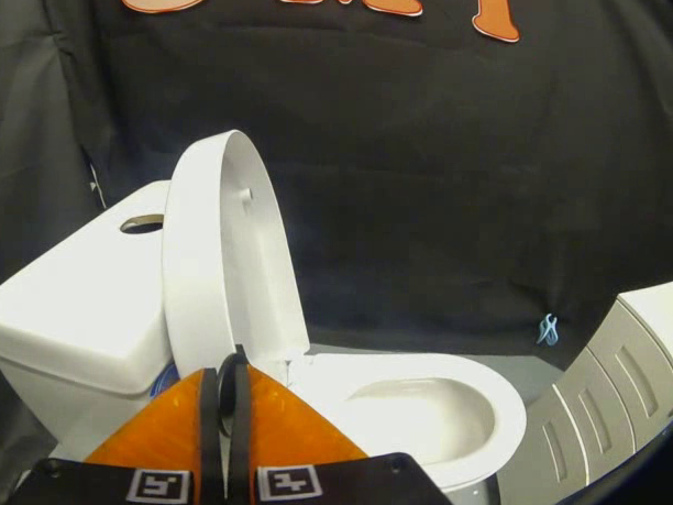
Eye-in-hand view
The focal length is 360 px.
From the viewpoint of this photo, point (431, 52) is 0.811 metres away.
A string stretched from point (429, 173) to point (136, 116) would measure 0.889 metres.
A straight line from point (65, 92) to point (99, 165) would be 0.298 metres long.
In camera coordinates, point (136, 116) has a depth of 0.880 metres.
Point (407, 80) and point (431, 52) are 0.125 metres apart.
